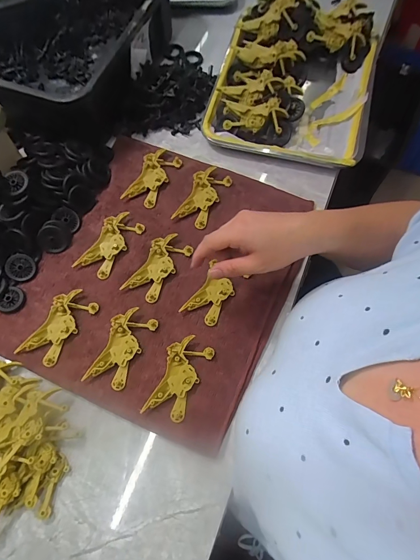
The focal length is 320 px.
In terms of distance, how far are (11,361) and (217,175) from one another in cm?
39.2

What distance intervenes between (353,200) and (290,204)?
0.755 meters

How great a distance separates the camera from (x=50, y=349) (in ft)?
1.316

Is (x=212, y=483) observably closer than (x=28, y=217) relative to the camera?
Yes

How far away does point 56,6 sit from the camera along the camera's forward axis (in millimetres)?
669

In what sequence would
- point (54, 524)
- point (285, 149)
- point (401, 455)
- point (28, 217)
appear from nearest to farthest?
point (401, 455), point (54, 524), point (28, 217), point (285, 149)

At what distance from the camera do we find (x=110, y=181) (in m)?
0.521

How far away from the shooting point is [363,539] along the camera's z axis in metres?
0.167

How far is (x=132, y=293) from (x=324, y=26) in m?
0.574

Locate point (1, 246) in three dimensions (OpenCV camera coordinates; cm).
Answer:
(-28.9, -4.3, 45.9)

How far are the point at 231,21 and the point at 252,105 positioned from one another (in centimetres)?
26.9

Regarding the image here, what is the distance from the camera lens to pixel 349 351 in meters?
0.253

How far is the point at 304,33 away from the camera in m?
0.623

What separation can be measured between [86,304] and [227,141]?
0.334 metres

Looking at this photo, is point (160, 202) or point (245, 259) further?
point (160, 202)

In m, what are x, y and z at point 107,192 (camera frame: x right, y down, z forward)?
(-0.155, -0.129, 0.510)

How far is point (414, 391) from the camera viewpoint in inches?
7.66

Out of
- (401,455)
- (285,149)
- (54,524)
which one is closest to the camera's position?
(401,455)

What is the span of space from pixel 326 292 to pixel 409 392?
15.1cm

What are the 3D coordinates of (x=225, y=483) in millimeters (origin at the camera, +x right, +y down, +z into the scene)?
(19, 235, 341)

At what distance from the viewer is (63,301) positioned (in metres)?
0.425

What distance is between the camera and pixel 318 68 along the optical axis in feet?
2.014

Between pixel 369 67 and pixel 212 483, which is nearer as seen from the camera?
pixel 212 483
